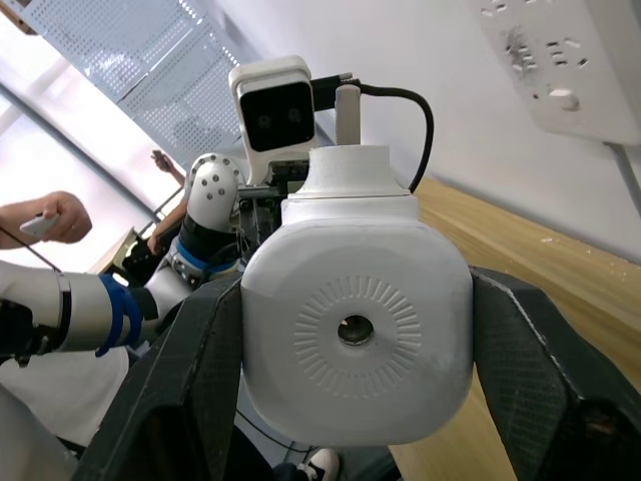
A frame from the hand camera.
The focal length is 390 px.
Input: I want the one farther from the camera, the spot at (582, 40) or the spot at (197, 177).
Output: The spot at (197, 177)
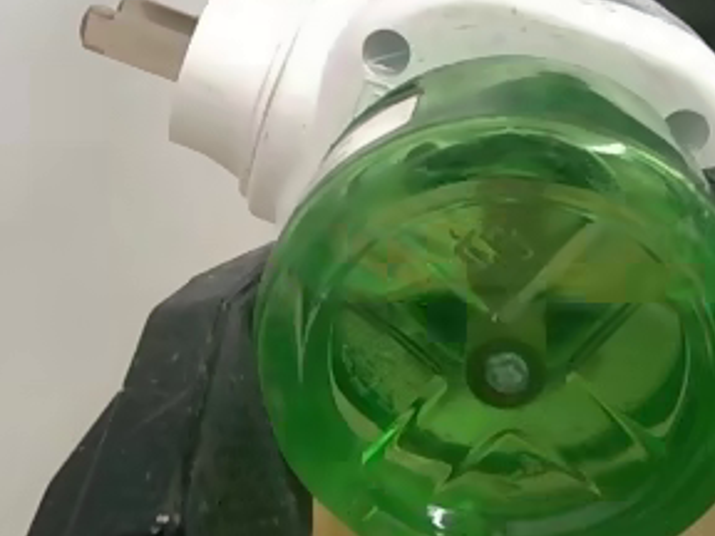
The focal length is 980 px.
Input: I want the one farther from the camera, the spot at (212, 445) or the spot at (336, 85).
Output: The spot at (336, 85)
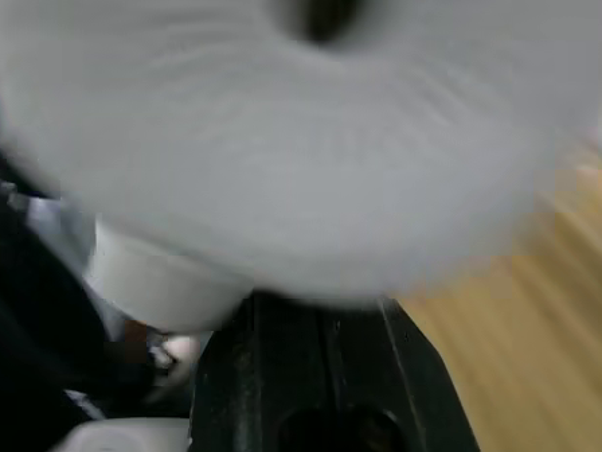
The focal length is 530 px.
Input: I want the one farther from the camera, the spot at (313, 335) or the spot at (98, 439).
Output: The spot at (98, 439)
